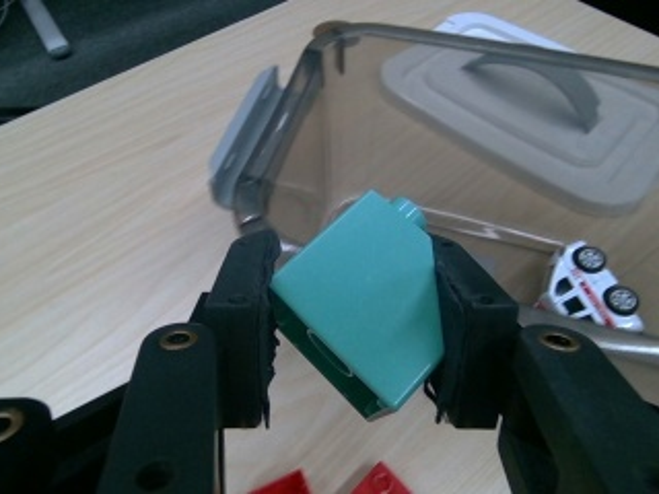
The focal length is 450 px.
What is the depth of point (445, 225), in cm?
33.0
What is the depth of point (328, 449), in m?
0.249
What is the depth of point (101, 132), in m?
0.391
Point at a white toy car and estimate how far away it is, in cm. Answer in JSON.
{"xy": [590, 285], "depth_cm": 25.4}
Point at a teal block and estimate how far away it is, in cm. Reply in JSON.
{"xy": [361, 299], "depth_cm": 9.0}
